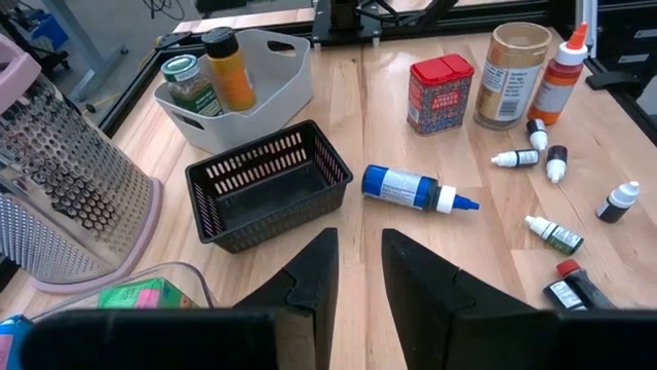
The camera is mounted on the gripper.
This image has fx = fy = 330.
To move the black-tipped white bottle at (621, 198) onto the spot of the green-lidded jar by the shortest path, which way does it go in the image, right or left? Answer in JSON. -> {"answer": "left"}
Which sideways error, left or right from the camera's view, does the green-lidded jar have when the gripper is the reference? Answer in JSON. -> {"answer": "left"}
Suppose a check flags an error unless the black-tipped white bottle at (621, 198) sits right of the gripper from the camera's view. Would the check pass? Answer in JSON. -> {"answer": "yes"}
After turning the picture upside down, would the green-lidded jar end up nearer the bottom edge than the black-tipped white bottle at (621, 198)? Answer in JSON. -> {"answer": "yes"}
